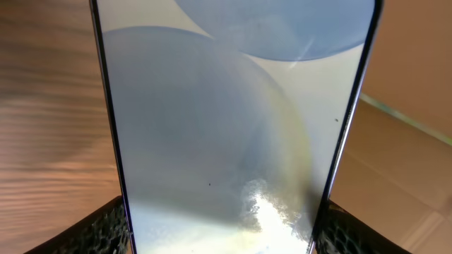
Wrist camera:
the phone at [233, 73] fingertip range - 56 mm
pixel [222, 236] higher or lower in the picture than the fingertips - lower
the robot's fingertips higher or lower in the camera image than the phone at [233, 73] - lower
